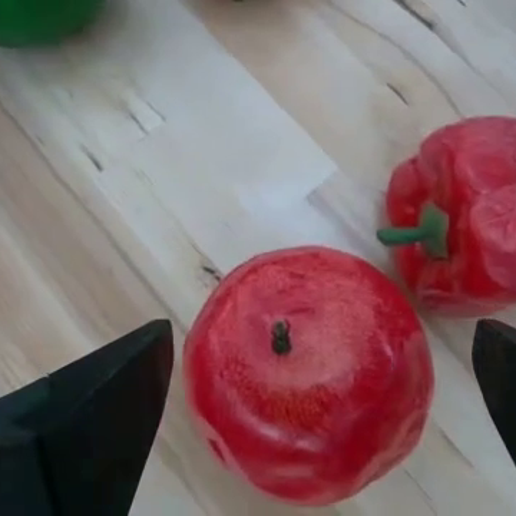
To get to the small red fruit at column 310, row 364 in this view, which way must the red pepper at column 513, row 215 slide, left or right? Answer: left
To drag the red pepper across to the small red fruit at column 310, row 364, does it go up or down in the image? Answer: down
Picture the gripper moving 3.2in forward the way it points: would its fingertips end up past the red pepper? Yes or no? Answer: yes
